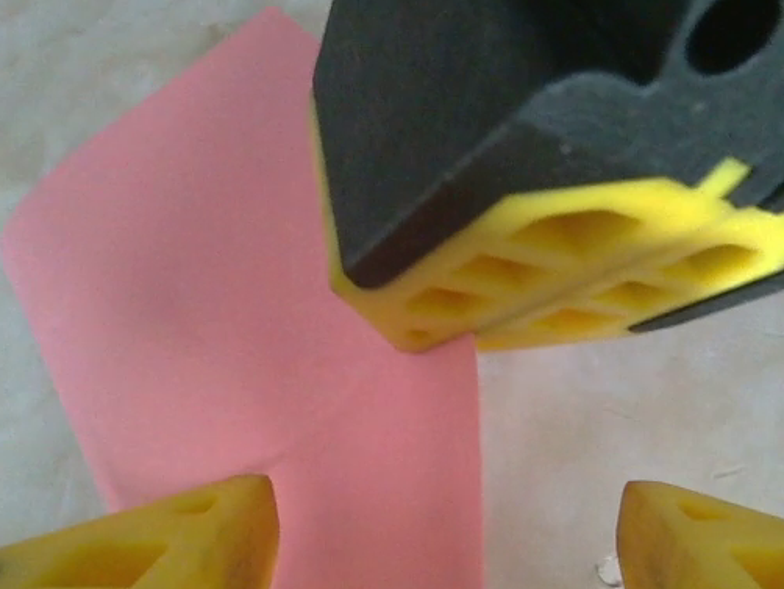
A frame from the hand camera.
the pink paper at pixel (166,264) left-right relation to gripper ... left
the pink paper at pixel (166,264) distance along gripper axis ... 7 centimetres
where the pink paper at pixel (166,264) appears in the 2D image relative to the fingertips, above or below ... above
